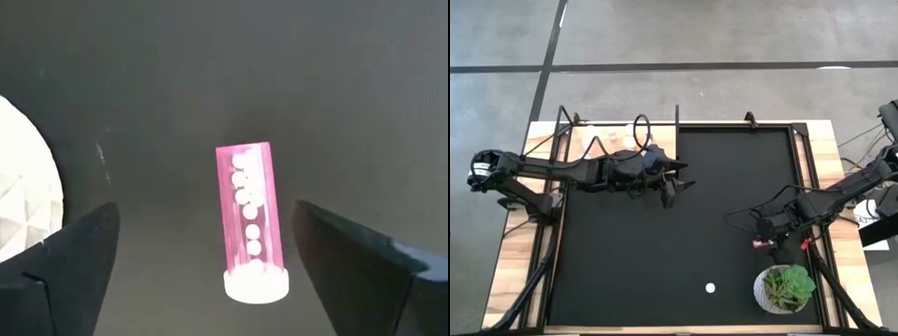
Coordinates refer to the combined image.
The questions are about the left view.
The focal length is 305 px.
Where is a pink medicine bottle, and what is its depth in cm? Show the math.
Position in the image: (254, 219)
Endpoints: (241, 144), (258, 303)
Span in pixels = √((258 - 241)² + (303 - 144)²) = 160 px
True span ≈ 5.2 cm
Distance = focal length · true span / span in pixels = 305 · 5.2 / 160 = 9.9 cm
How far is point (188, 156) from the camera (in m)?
0.12
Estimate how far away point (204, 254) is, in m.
0.13
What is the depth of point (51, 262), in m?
0.06
